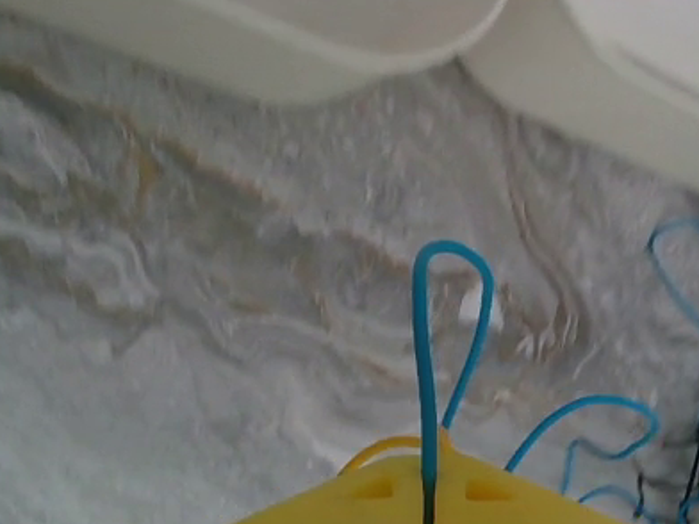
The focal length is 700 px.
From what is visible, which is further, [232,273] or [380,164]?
[380,164]

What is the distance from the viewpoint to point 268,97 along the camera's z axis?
22.3 centimetres

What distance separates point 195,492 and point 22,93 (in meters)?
0.130

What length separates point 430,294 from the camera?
26.5 centimetres

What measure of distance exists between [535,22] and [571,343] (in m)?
0.140

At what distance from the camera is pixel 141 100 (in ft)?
0.736

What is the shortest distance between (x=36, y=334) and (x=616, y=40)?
266 mm

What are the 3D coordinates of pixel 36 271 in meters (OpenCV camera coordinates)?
(-0.089, 0.003, 0.210)

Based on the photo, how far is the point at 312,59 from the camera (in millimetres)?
173

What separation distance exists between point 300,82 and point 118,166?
6.4 cm

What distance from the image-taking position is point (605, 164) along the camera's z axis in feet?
1.009

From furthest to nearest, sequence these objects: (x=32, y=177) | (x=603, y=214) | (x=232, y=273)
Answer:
(x=603, y=214)
(x=232, y=273)
(x=32, y=177)

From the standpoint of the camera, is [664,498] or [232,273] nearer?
[232,273]

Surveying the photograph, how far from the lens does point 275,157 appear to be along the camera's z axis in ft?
0.793

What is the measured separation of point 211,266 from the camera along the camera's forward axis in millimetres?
231

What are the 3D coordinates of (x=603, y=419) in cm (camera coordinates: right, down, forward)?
(11.0, 6.9, 29.7)

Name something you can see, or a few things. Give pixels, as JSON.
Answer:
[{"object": "blue cable", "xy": [425, 341]}, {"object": "short orange cable", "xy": [373, 448]}]

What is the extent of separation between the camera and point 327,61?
0.173 metres
